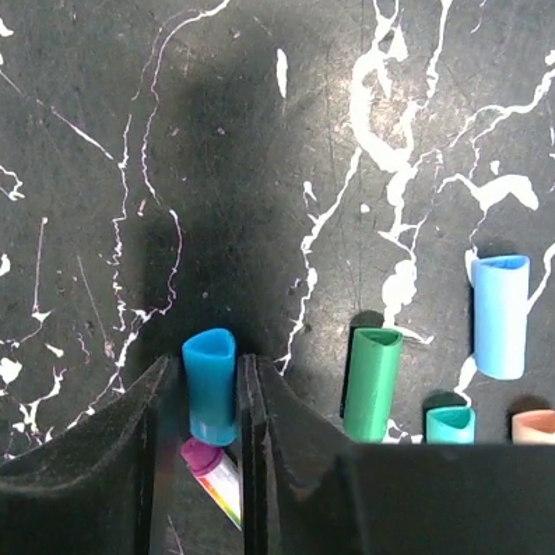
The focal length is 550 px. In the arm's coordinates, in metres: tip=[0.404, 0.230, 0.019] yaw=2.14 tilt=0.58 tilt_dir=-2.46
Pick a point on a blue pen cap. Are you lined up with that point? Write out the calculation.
Blue pen cap: pixel (207, 354)
Going straight down, the gripper lands at: (208, 364)
Error right in the image ≈ 0.000 m
Error up in the image ≈ 0.008 m
Image right, in the arm's axes = (cos(yaw), sin(yaw)) = (cos(2.14), sin(2.14)) = (-0.539, 0.842)
Image up, in the arm's axes = (-sin(yaw), cos(yaw)) = (-0.842, -0.539)
Move = error right × image right + error up × image up = 0.000 × (-0.539, 0.842) + 0.008 × (-0.842, -0.539) = (-0.007, -0.004) m
Target = tip + move = (0.404, 0.230) + (-0.007, -0.004) = (0.397, 0.226) m
Length of the move = √((-0.007)² + (-0.004)²) = 0.008 m
Lined up (within 0.02 m)? 0.008 < 0.02, so yes
